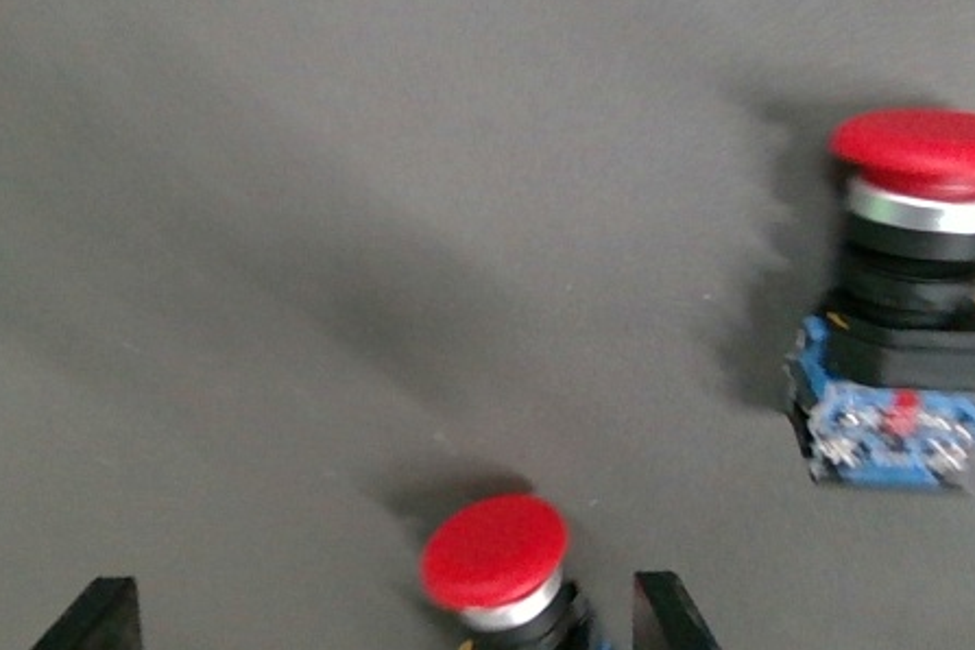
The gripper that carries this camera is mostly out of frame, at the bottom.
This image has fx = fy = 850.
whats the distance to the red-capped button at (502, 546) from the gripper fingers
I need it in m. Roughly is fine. roughly 0.05 m
